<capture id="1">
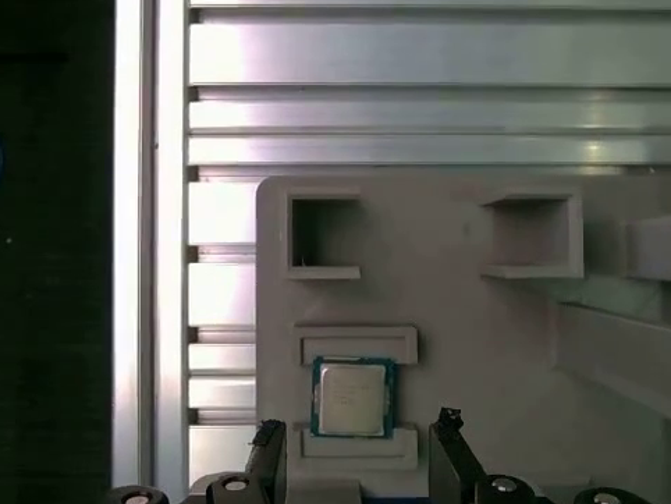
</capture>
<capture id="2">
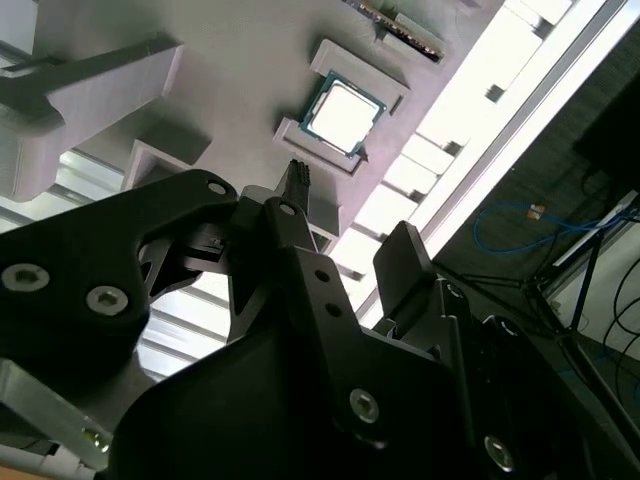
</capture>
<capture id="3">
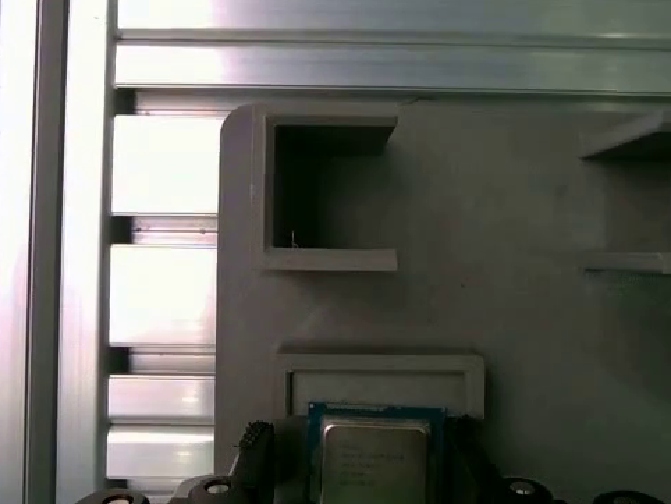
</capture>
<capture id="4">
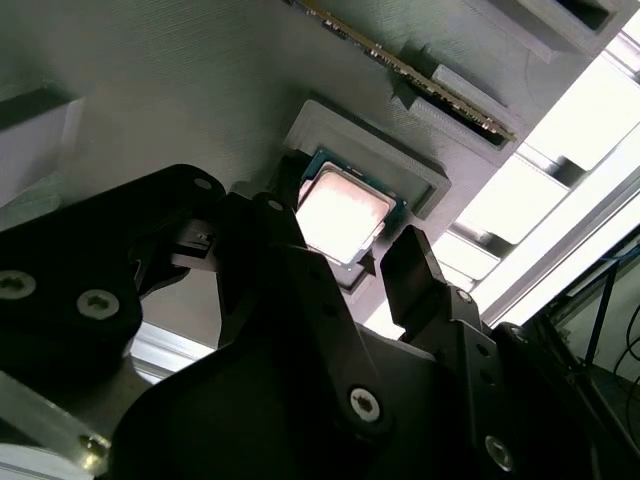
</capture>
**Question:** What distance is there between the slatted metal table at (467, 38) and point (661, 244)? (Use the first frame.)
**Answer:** 5.3 inches

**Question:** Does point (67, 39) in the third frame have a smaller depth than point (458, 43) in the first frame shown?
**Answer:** yes

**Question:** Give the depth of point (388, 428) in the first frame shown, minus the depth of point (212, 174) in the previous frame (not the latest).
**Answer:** 3.5 inches

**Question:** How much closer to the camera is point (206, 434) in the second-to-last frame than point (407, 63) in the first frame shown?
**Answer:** 4.1 inches

